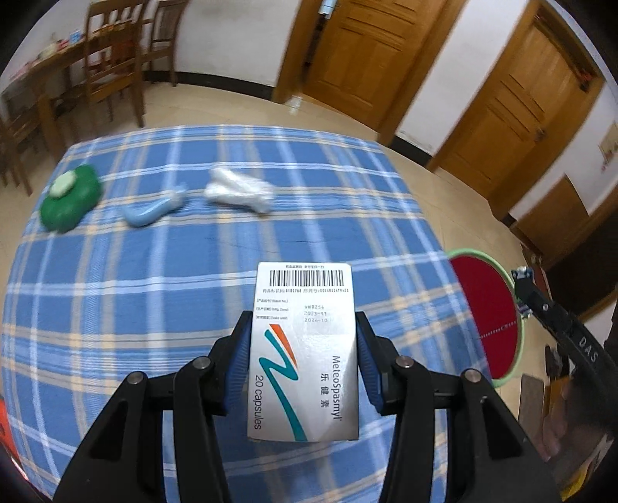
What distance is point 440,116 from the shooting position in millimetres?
1282

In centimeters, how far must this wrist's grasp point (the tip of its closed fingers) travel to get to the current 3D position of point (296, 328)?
2.8

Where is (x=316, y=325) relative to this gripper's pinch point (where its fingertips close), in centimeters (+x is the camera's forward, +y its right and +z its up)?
(-2.7, 0.5, 0.3)

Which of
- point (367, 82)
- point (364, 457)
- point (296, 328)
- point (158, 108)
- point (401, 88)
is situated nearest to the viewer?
point (296, 328)

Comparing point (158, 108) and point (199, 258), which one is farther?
point (158, 108)

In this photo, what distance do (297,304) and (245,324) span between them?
26 mm

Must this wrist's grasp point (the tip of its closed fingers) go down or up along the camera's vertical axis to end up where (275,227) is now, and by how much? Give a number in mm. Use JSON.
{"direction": "up", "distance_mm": 63}

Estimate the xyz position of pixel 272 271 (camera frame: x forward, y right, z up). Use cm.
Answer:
(11.6, -1.6, -0.7)

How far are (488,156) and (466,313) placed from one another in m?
2.137

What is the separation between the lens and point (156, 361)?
138 mm

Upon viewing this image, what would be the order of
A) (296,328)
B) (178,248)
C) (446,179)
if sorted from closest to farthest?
(296,328)
(178,248)
(446,179)

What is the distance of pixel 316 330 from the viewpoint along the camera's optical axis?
0.103 m

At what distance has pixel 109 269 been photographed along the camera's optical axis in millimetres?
159

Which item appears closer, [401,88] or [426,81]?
[426,81]

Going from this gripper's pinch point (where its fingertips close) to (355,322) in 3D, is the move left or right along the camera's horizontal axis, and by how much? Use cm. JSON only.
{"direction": "right", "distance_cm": 2.3}

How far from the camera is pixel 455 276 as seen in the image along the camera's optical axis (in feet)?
0.868

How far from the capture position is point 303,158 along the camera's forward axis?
1.004ft

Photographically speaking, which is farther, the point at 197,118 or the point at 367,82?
the point at 367,82

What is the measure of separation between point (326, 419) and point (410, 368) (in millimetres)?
43

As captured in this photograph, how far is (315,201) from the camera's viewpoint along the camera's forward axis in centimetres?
26.5

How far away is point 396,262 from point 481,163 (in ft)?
7.099

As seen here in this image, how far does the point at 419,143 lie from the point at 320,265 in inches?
73.17

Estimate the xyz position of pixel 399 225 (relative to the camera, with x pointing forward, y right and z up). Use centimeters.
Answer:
(28.4, 11.8, 3.9)

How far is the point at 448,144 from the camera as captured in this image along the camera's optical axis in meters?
1.439

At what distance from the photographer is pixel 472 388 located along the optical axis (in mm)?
55

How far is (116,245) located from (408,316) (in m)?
0.293

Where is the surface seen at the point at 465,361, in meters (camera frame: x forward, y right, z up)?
(0.201, 0.176, -0.117)
